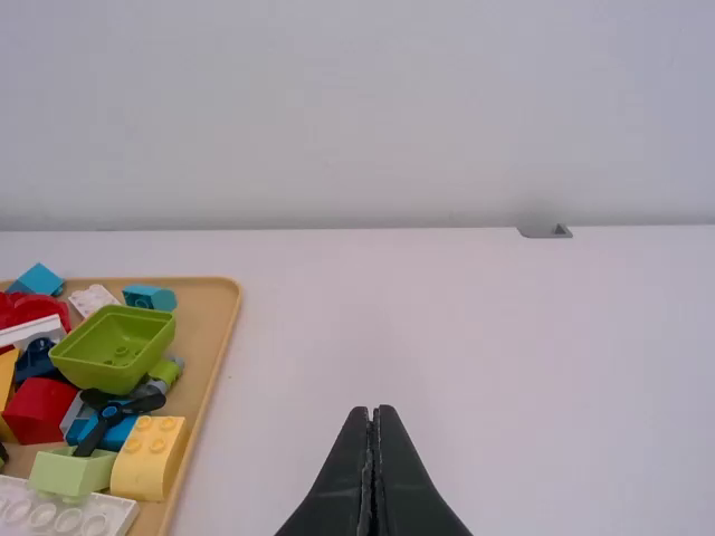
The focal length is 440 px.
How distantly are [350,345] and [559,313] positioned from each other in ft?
0.673

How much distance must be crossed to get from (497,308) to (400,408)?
157mm

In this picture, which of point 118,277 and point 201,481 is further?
point 118,277

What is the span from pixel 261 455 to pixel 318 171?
14.32 inches

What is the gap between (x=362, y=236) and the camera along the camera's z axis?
540 mm

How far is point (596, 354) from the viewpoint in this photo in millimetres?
374

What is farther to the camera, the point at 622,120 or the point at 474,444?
the point at 622,120

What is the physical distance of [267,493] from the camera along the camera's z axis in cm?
27.0

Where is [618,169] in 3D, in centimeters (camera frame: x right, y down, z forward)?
(32.9, -13.5, 56.6)

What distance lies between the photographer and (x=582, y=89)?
0.511m

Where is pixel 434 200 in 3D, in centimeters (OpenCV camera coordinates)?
(8.9, -9.5, 58.1)

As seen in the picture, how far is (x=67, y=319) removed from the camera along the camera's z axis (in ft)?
1.231

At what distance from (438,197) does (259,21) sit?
0.961ft

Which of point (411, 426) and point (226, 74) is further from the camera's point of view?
point (226, 74)

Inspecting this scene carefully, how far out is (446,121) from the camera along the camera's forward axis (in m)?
0.526

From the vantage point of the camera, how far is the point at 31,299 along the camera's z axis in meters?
0.382

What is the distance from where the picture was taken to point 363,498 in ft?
0.210
